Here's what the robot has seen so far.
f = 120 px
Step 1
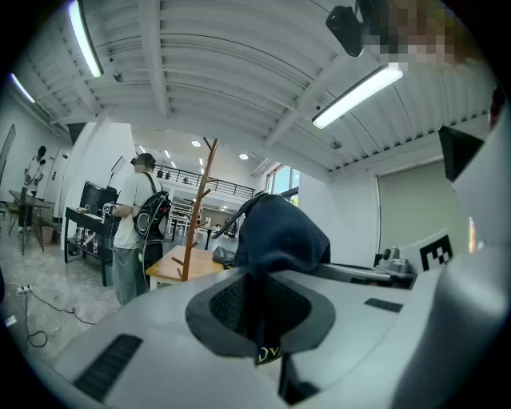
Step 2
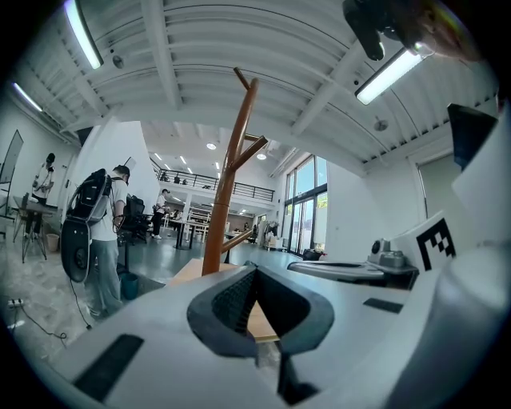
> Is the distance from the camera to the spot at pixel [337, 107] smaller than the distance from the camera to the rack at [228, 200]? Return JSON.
{"value": false}
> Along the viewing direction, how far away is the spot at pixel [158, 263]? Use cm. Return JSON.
{"value_cm": 169}
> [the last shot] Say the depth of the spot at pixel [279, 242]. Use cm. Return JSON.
{"value_cm": 519}
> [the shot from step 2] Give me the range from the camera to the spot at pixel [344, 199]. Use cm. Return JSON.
{"value_cm": 277}
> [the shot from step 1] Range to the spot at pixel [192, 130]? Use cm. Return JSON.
{"value_cm": 183}
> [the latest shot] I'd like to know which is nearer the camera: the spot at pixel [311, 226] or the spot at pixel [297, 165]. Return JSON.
{"value": "spot at pixel [311, 226]"}
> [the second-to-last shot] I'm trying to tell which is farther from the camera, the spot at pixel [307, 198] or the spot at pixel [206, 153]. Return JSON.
{"value": "spot at pixel [206, 153]"}
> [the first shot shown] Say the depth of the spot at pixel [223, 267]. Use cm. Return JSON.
{"value_cm": 115}
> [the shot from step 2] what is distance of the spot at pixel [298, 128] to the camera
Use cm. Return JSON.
{"value_cm": 160}
